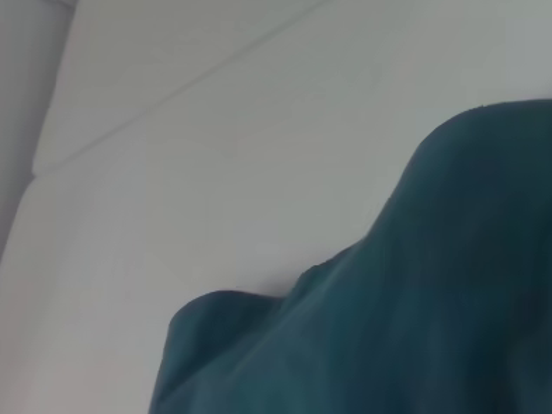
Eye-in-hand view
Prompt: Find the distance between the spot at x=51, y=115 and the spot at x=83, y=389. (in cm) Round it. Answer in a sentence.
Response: The distance separating the spot at x=51, y=115 and the spot at x=83, y=389 is roughly 40 cm.

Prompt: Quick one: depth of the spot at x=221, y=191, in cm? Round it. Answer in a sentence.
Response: From the look of it, the spot at x=221, y=191 is 52 cm from the camera.

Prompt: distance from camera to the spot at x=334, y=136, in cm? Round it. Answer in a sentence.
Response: The distance between the lens and the spot at x=334, y=136 is 44 cm.

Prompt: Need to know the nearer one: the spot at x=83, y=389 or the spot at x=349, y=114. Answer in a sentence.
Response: Between the spot at x=83, y=389 and the spot at x=349, y=114, the one more in the foreground is the spot at x=349, y=114.

